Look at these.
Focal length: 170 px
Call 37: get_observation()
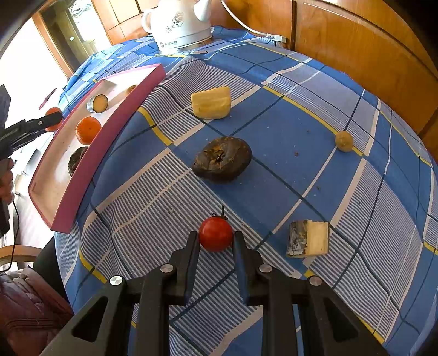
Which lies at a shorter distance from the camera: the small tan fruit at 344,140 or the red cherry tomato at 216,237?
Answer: the red cherry tomato
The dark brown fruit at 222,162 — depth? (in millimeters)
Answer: about 127 mm
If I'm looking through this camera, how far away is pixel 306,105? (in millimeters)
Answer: about 180 mm
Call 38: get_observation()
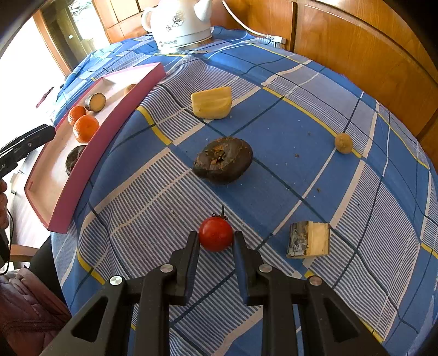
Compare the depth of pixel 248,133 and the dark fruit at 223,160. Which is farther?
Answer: pixel 248,133
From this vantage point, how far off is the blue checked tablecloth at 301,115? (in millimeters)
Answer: about 177 mm
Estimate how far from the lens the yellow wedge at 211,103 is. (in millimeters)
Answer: about 163 mm
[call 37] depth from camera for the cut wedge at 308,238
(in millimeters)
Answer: about 97 mm
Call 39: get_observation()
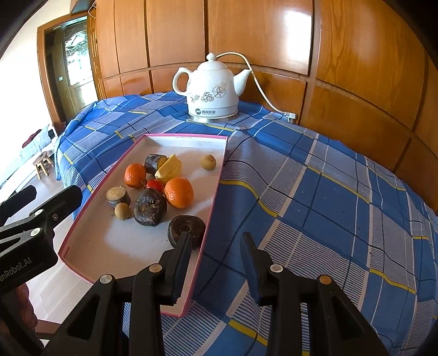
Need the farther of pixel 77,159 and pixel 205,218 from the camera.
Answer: pixel 77,159
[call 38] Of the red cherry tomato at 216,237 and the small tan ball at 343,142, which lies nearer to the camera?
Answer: the red cherry tomato
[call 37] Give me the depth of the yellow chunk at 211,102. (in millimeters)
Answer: about 164 mm
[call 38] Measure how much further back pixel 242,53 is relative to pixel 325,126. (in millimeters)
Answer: about 78 mm
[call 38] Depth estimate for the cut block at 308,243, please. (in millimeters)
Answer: about 96 mm
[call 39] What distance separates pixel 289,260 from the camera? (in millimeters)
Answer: about 176 mm
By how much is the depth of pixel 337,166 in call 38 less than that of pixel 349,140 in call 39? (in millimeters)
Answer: 240 mm
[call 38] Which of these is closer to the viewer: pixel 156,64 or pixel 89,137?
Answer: pixel 89,137
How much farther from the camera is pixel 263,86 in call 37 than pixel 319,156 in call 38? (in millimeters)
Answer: 47 mm
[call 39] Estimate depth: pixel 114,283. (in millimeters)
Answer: about 63 mm
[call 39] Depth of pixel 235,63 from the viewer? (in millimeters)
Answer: about 458 mm
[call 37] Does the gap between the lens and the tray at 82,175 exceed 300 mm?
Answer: no
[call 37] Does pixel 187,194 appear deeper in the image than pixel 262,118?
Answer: no
